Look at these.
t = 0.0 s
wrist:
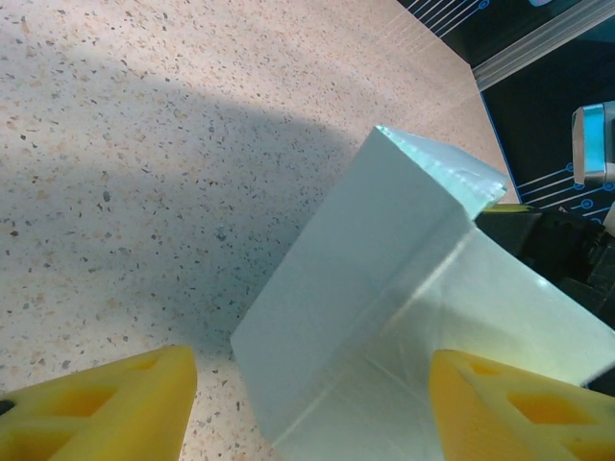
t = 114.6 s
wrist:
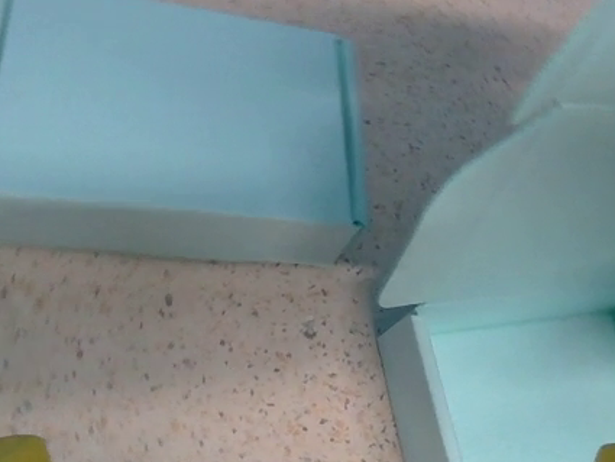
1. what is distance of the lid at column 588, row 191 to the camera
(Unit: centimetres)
~19.7 cm.
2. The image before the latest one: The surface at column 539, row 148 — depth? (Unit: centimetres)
~72.4 cm.
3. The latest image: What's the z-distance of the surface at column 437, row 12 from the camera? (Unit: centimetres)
~36.9 cm.
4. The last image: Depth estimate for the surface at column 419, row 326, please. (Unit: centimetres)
~22.8 cm.
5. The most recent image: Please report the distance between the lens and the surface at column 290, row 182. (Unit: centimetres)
~23.4 cm.
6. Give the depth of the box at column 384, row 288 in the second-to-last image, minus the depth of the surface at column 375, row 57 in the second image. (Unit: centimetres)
-23.7 cm.
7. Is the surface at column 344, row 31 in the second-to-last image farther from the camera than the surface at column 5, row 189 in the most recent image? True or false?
True.
